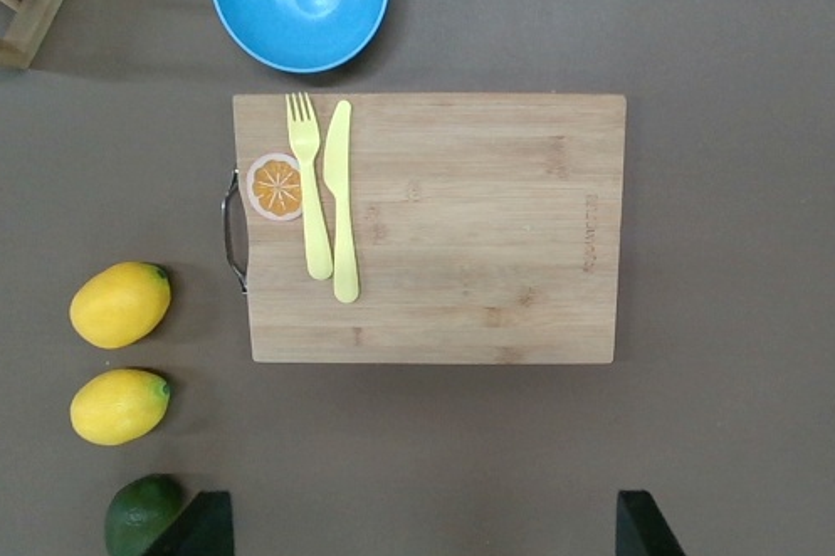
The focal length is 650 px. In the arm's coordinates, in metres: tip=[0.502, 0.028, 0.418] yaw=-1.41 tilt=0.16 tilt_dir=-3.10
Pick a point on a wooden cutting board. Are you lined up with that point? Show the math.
Wooden cutting board: at (462, 236)
Going straight down, the gripper lands at: (464, 213)
Offset right in the image ≈ -0.001 m
Offset up in the image ≈ -0.020 m
Image right, in the arm's axes = (cos(yaw), sin(yaw)) = (cos(-1.41), sin(-1.41)) = (0.160, -0.987)
Image up, in the arm's axes = (-sin(yaw), cos(yaw)) = (0.987, 0.160)
Move = offset right · image right + offset up · image up = -0.001 · (0.160, -0.987) + (-0.020) · (0.987, 0.160) = (-0.020, -0.002) m
Goal = tip + move = (0.502, 0.028) + (-0.020, -0.002) = (0.482, 0.026) m
Distance to move = √((-0.020)² + (-0.002)²) = 0.02010 m
Lined up (within 0.02 m)? 0.02010 ≥ 0.02, so no
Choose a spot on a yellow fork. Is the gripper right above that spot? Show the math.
Yellow fork: at (308, 194)
Going straight down, the gripper lands at: (464, 213)
Offset right in the image ≈ -0.130 m
Offset up in the image ≈ 0.021 m
Image right, in the arm's axes = (cos(yaw), sin(yaw)) = (cos(-1.41), sin(-1.41)) = (0.160, -0.987)
Image up, in the arm's axes = (-sin(yaw), cos(yaw)) = (0.987, 0.160)
Move = offset right · image right + offset up · image up = -0.130 · (0.160, -0.987) + 0.021 · (0.987, 0.160) = (0.000, 0.132) m
Goal = tip + move = (0.502, 0.028) + (0.000, 0.132) = (0.502, 0.160) m
Distance to move = √(0.000² + 0.132²) = 0.132 m
Lined up (within 0.02 m)? 0.132 ≥ 0.02, so no
